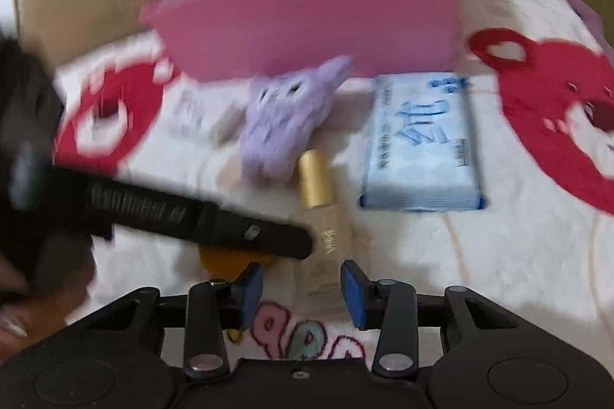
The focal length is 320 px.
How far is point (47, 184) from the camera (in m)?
0.077
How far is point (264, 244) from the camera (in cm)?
12.6
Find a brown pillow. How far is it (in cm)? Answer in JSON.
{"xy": [75, 10], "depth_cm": 43.8}
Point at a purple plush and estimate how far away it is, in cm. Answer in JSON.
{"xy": [288, 105], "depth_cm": 22.8}
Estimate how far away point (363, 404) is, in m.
0.047
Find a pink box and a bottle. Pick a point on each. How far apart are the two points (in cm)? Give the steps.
Pink box: pixel (276, 0), depth ≈ 21.6 cm
Bottle: pixel (317, 275), depth ≈ 17.1 cm
Difference across the image ≈ 19.8 cm
Depth difference = 21.6 − 17.1 = 4.5 cm
Distance = √(difference across the image² + depth difference²) = √(19.8² + 4.5²) = 20.3 cm
